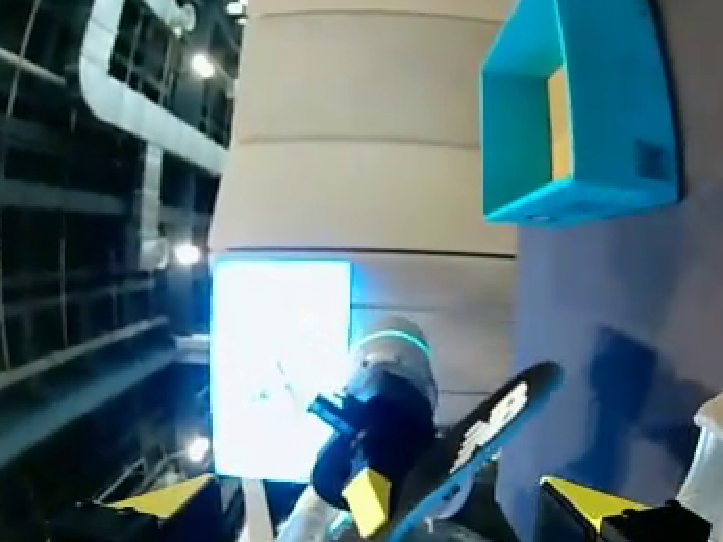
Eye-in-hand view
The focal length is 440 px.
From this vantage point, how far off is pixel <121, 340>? Estimated at 520.3 cm.
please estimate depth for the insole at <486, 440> Somewhere near 19.0 cm.
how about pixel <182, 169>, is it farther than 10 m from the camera no
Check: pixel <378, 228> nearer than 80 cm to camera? no
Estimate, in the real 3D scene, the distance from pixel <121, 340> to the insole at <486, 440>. Roughly 603.8 cm.
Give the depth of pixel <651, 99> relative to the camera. Approximately 38.3 cm.
